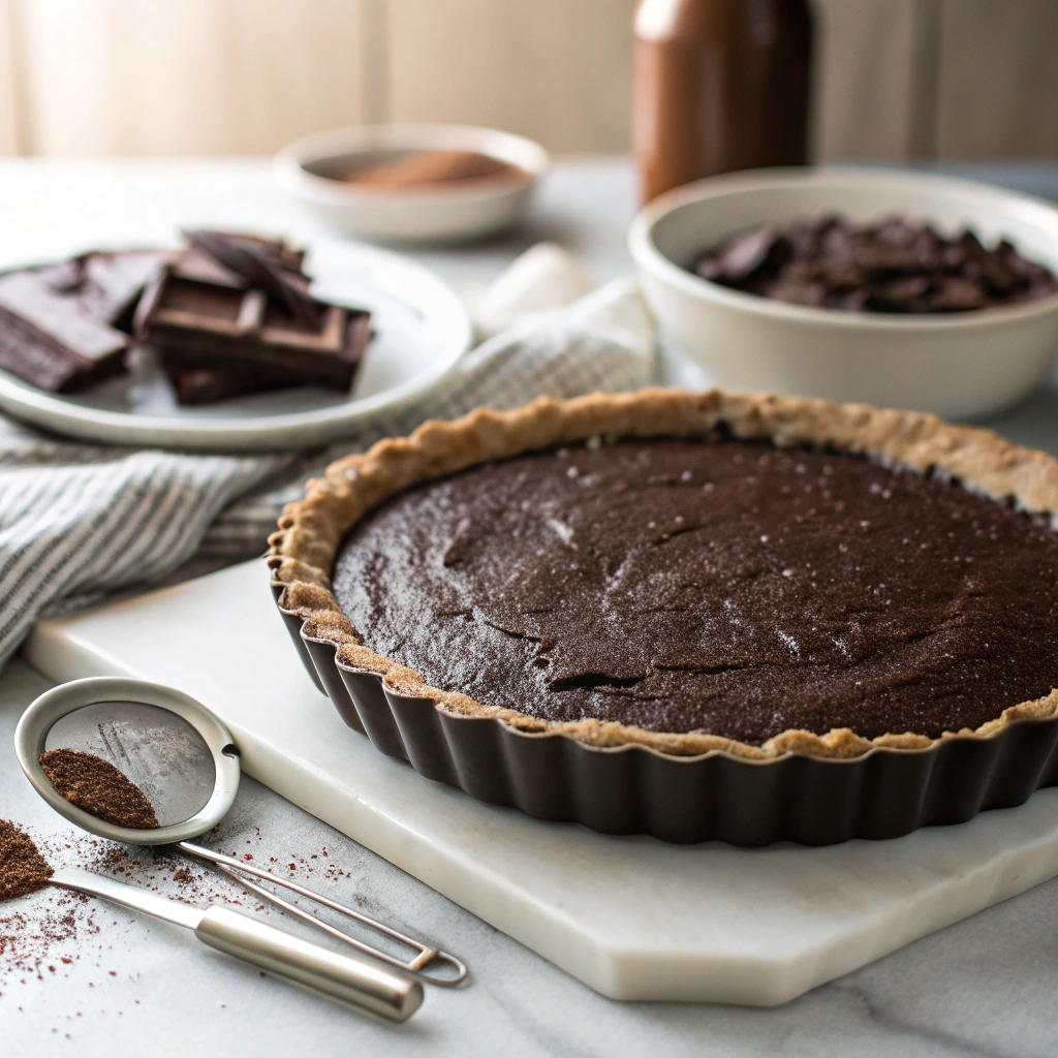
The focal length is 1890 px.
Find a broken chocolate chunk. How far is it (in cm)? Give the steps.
Location: (260, 271)
Edges: (187, 231), (320, 312)
Size in the image = sqrt((320 - 187)^2 + (312 - 231)^2) = 156 px
Real size: about 5.3 cm
Depth = focal length * real size / size in the image = 1890 * 5.3 / 156 = 64.2 cm
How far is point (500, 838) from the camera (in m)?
0.461
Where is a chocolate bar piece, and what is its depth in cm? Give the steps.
Location: (245, 331)
Edges: (136, 309), (361, 355)
Size in the image = sqrt((361 - 136)^2 + (355 - 309)^2) = 230 px
Real size: about 7.6 cm
Depth = focal length * real size / size in the image = 1890 * 7.6 / 230 = 62.5 cm
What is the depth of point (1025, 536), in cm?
52.8
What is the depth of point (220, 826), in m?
0.478
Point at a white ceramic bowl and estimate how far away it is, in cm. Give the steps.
Location: (411, 204)
Edges: (276, 178), (532, 186)
Size in the image = sqrt((532 - 276)^2 + (186 - 178)^2) = 256 px
Real size: about 11.4 cm
Depth = focal length * real size / size in the image = 1890 * 11.4 / 256 = 84.2 cm
